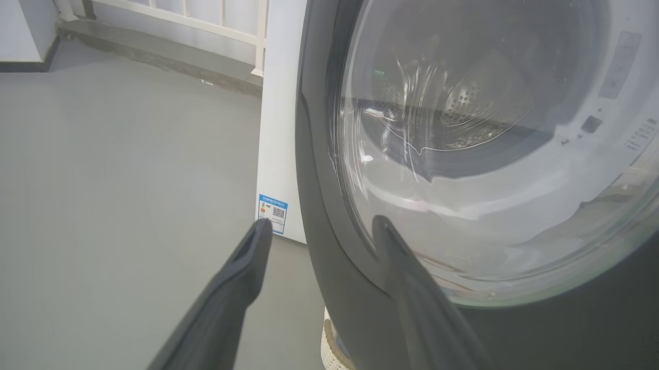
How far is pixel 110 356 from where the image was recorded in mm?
369

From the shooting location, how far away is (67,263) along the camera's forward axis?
1.479 ft

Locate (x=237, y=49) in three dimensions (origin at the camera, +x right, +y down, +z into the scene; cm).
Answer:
(-43.9, -62.8, 122.2)

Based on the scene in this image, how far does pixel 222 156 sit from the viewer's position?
2.593ft

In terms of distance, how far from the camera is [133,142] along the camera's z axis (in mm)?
740

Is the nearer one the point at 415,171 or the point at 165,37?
the point at 415,171

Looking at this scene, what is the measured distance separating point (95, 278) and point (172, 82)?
914 mm

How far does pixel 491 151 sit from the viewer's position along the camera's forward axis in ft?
1.339

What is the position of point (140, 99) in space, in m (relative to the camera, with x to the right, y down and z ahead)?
(-0.691, -0.294, 0.922)

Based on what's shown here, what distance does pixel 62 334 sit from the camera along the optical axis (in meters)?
0.370

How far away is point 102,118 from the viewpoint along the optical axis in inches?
30.93

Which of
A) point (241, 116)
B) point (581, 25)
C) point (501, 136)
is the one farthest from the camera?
point (241, 116)

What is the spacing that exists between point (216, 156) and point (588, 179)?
84.9cm

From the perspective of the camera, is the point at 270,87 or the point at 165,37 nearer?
the point at 270,87

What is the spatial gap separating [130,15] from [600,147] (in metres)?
1.797

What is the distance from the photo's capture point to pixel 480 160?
418 millimetres

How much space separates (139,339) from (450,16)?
2.173 ft

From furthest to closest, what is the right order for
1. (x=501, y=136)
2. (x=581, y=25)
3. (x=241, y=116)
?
(x=241, y=116) → (x=501, y=136) → (x=581, y=25)

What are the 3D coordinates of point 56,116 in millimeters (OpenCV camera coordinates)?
(-823, -189, 736)

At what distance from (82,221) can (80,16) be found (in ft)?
4.416

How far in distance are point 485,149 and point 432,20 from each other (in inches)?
8.59

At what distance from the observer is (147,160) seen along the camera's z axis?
69.9cm
